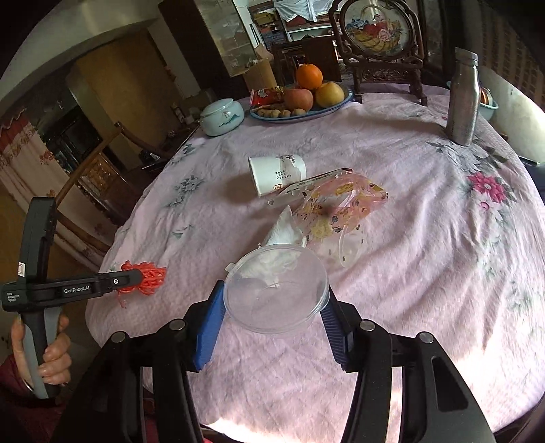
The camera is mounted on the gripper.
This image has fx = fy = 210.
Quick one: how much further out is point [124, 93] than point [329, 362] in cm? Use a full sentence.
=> The depth gap between point [329, 362] and the farther point [124, 93] is 110.6 cm.
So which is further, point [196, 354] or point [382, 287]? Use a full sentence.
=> Of point [196, 354] and point [382, 287], the one sitting further away is point [382, 287].
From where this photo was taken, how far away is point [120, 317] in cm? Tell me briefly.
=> In camera coordinates, point [120, 317] has a depth of 27.0 cm.
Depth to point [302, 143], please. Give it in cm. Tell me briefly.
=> The depth at point [302, 143] is 39.9 cm.
